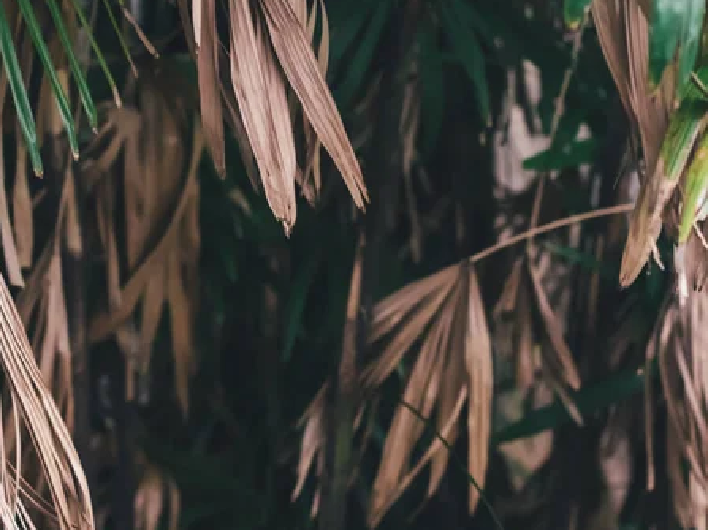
Prompt: Camera distance of the tan colored leaf at column 477, row 386, in meters?
Response: roughly 1.43 m

Prompt: Along the viewing direction, how far away is the dried brown palm leaf at column 149, row 230, in meters?
Response: roughly 1.47 m

Prompt: How far does the camera sit from the plant branch at column 556, row 121, in meters?
Response: roughly 1.52 m

Prompt: Seen from the camera, which is farther off, the spot at pixel column 447, row 154 or the drooping dried leaf at column 415, row 402?
Response: the spot at pixel column 447, row 154

